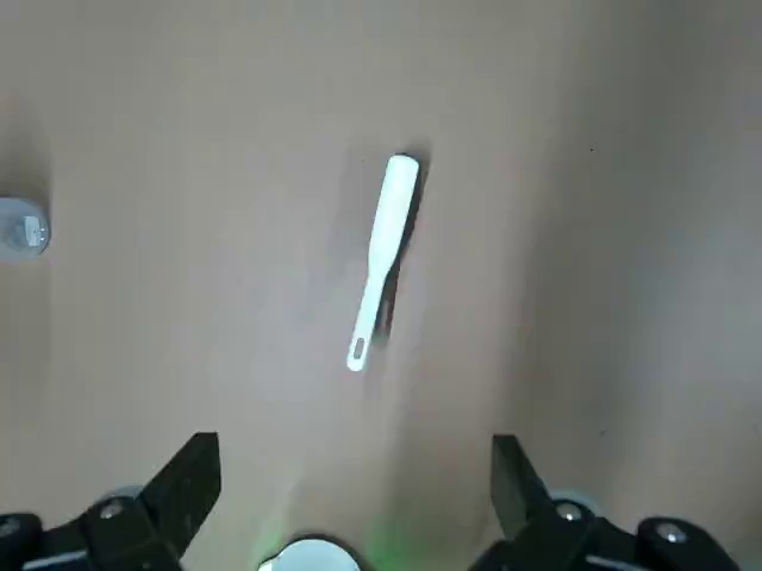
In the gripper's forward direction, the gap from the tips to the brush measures 44.0 cm.
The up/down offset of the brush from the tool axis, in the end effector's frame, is 3.8 cm up.
